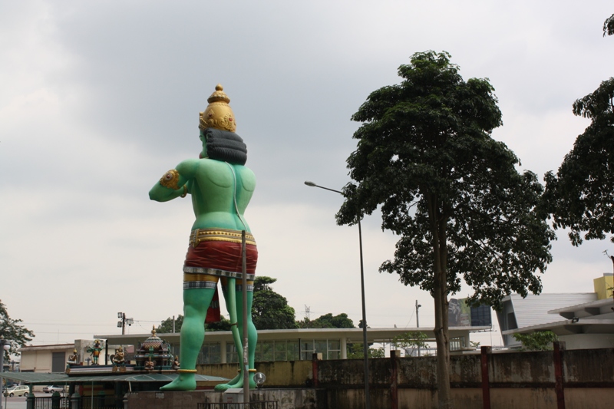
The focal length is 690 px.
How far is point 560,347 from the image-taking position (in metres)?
21.7

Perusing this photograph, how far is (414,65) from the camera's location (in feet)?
79.5

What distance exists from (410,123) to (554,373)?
922 cm

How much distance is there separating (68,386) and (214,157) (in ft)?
43.6

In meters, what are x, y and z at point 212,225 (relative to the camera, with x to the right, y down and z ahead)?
(-2.73, 0.60, 19.78)

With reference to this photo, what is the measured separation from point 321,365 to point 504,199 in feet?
34.7

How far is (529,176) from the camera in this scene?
2381cm

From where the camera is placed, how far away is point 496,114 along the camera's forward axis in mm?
24016

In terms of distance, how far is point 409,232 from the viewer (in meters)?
25.1

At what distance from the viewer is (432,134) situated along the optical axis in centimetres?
2402

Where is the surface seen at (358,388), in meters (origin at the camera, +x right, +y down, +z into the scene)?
(2.03, 7.34, 27.41)

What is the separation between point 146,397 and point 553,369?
498 inches

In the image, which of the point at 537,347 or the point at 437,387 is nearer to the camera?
the point at 437,387

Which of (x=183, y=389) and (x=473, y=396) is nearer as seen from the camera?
(x=183, y=389)

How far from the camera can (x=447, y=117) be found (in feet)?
74.3

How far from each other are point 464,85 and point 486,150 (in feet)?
8.71

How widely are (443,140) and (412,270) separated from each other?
16.4 feet

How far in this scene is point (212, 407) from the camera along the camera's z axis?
20.6 metres

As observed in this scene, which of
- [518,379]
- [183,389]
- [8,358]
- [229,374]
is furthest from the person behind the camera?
[8,358]

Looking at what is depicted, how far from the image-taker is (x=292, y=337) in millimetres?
45219

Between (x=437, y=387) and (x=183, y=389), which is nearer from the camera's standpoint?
(x=183, y=389)

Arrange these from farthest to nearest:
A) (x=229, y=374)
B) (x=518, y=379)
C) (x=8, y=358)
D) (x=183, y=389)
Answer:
(x=8, y=358)
(x=229, y=374)
(x=518, y=379)
(x=183, y=389)

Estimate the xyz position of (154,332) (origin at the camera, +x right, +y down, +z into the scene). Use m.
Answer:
(-5.88, 4.95, 26.56)
